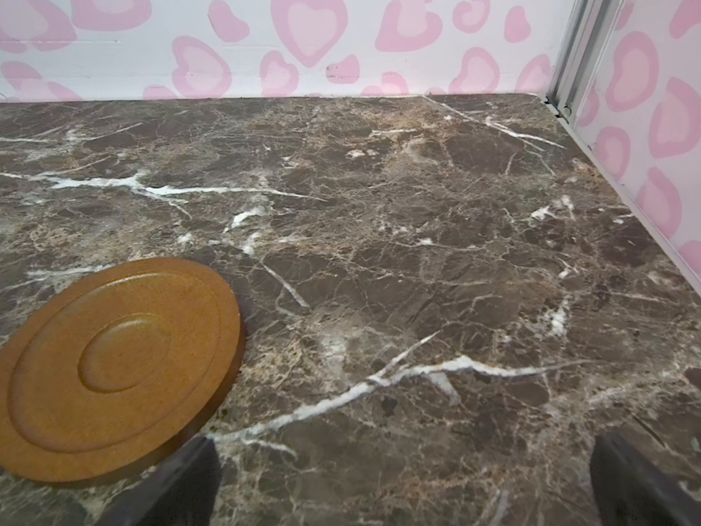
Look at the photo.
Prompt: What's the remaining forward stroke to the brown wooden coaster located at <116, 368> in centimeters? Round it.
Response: 8 cm

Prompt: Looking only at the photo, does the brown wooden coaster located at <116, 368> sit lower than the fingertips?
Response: no

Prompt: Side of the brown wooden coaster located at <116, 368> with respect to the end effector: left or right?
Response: left

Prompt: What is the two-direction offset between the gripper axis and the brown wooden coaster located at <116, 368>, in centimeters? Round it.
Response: left 14 cm, down 5 cm

